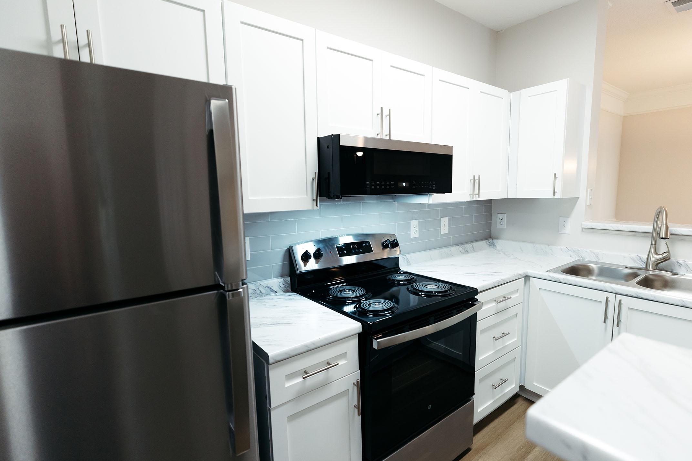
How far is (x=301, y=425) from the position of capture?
1.32 metres

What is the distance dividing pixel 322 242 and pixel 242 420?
1.10 meters

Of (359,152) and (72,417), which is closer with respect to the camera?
(72,417)

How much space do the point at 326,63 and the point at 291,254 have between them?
3.06 feet

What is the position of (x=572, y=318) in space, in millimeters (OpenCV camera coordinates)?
(1350, 522, 2090)

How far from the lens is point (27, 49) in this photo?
1073 mm

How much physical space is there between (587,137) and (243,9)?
7.93ft

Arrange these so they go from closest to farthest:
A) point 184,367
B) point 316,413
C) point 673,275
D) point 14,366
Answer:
point 14,366, point 184,367, point 316,413, point 673,275

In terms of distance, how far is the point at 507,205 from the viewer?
3081 mm

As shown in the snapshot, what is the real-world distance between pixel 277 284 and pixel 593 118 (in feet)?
8.21

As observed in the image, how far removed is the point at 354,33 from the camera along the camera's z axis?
2.21 meters

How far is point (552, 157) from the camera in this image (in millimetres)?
2453

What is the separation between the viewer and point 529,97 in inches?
101

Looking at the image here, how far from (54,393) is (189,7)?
4.09ft

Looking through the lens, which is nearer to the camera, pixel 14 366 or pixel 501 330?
pixel 14 366

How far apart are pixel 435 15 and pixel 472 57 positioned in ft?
1.65

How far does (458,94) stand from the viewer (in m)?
2.28

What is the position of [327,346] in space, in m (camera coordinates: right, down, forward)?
(-0.07, 0.44, 1.35)

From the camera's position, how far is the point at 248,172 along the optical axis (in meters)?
1.49

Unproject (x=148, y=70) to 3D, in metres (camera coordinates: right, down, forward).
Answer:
(-0.65, -0.53, 1.25)

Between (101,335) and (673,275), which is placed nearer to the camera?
(101,335)

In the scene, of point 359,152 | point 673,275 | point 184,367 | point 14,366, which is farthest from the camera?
point 673,275

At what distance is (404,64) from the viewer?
6.43 feet
